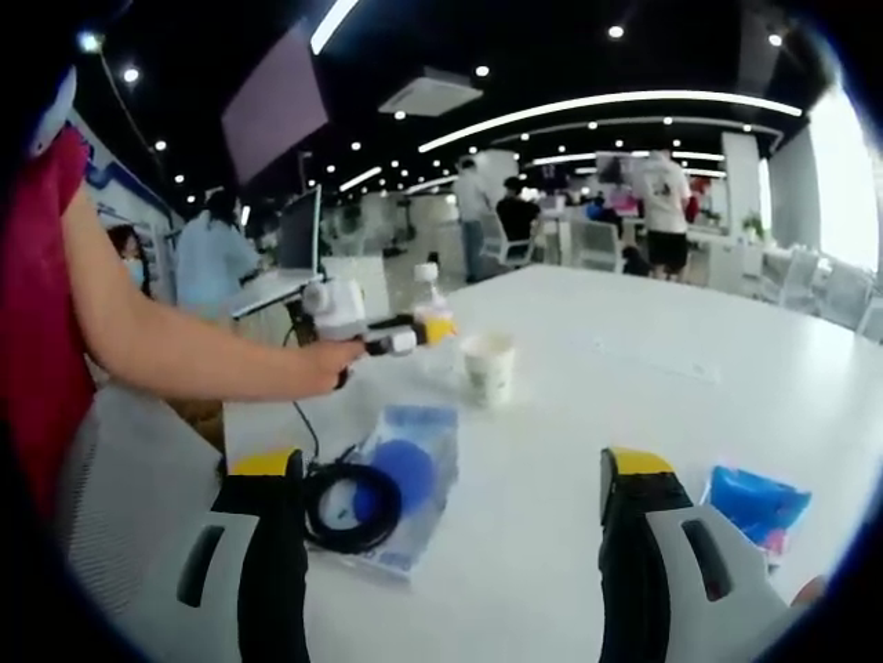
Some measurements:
Quick check: the paper cup wider than 11 centimetres? Format: JSON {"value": false}
Actual length of the paper cup, please. (in cm) Format: JSON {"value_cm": 9.4}
